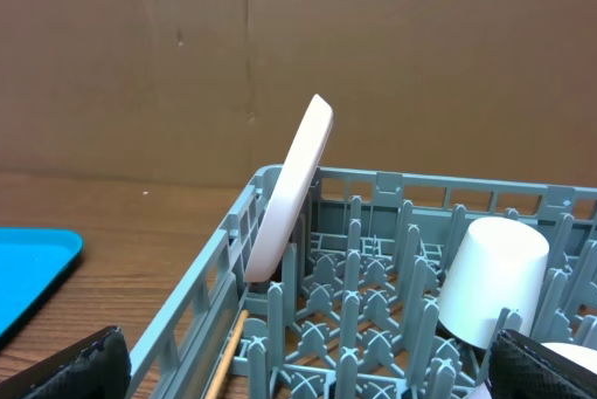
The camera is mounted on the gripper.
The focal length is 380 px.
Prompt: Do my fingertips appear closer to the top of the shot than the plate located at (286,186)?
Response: No.

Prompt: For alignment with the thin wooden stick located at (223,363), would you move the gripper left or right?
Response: The thin wooden stick located at (223,363) is positioned to the gripper's left.

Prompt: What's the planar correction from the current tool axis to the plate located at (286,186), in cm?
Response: To line the gripper up with the plate located at (286,186) in its own frame, it should move 1.6 centimeters to the left and 2.6 centimeters down.

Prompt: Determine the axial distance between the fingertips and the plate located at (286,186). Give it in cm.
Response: The remaining forward travel before the fingers are even with the plate located at (286,186) is 18.0 centimeters.

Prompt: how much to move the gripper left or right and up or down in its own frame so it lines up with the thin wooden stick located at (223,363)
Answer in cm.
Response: Aligning the claw with the thin wooden stick located at (223,363) in the gripper's frame takes 6.4 centimeters to the left and 15.3 centimeters down.

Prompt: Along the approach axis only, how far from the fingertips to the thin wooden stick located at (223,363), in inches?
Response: The forward offset of the thin wooden stick located at (223,363) from the gripper's fingertips along the approach axis is 5.5 inches.

